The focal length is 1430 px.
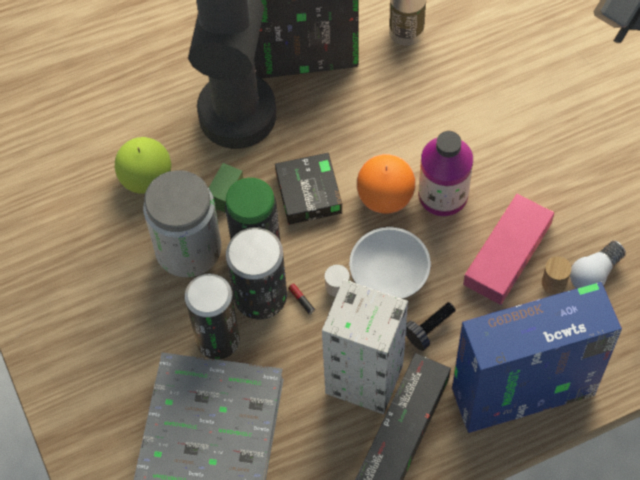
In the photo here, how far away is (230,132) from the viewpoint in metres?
1.819

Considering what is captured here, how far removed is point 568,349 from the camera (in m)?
1.514

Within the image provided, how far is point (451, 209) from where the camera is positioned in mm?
1781

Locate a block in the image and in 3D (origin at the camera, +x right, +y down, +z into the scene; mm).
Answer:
[508,249], at (230, 12, 1739)

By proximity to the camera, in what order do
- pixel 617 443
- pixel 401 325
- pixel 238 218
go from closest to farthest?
pixel 401 325 → pixel 238 218 → pixel 617 443

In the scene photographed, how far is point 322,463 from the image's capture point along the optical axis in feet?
5.415

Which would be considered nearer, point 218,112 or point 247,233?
point 247,233

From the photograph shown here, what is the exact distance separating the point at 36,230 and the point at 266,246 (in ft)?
1.099

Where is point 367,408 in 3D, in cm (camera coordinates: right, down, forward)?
(5.6, 19.8, 167.9)

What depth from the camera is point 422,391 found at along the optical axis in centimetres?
164.8

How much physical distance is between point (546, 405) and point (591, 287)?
19.2cm

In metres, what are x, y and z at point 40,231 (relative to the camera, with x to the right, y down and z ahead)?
(-0.353, -0.011, 1.799)

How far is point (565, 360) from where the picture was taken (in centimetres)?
154.1

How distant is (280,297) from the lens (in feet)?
5.596

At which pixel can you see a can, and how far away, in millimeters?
(212, 316), 1598 millimeters

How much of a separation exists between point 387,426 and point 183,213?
340 millimetres

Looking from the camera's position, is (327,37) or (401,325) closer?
(401,325)

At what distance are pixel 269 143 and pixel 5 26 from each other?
411 millimetres

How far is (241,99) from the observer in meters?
1.783
